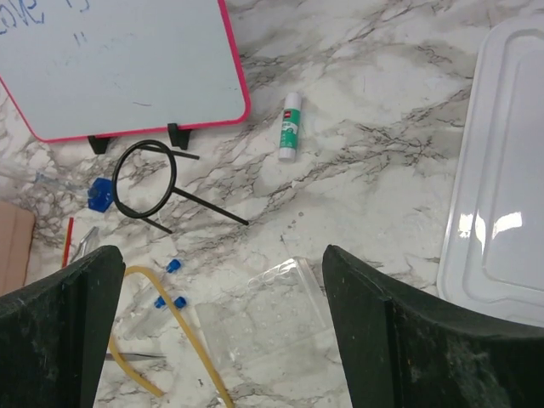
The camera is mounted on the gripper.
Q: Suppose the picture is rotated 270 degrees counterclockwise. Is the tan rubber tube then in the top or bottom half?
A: Top
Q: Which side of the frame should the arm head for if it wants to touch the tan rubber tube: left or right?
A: Left
